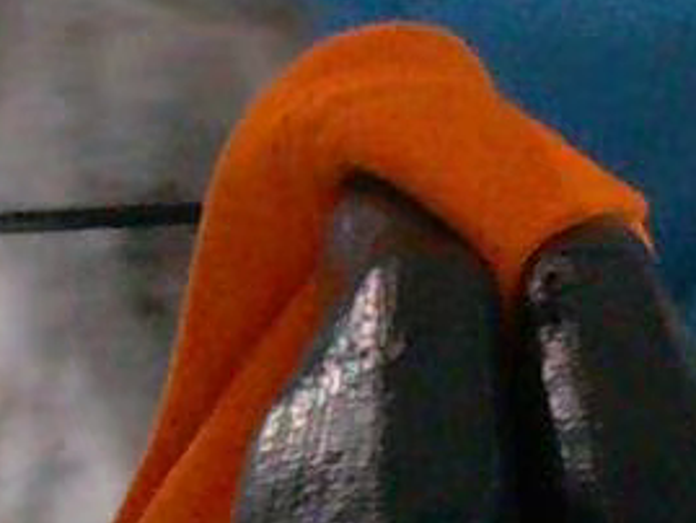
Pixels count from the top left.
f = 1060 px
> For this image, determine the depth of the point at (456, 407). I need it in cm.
roughly 6.4 cm
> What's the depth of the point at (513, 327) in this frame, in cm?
roughly 7.2 cm
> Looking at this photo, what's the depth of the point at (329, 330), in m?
roughly 0.072 m
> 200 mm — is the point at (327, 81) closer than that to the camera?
yes
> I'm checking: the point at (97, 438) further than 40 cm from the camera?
yes
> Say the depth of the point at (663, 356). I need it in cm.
roughly 6.5 cm
